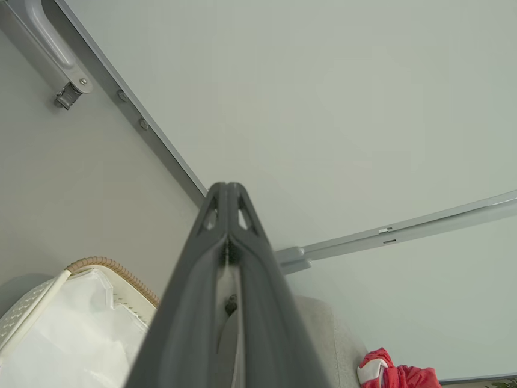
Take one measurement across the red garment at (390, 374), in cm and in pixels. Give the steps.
Actual span ~ 16.2 cm
Edges: (357, 374), (435, 374)
Apparent span = 435 - 357 = 78 px
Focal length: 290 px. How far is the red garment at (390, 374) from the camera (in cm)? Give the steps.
Distance = focal length * actual span / apparent span = 290 * 16.2 / 78 = 60.2 cm
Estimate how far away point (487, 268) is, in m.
0.89
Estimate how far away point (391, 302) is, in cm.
105.8
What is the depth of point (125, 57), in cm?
70.8
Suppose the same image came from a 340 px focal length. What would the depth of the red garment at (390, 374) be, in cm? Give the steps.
Distance = focal length * actual span / apparent span = 340 * 16.2 / 78 = 70.6 cm
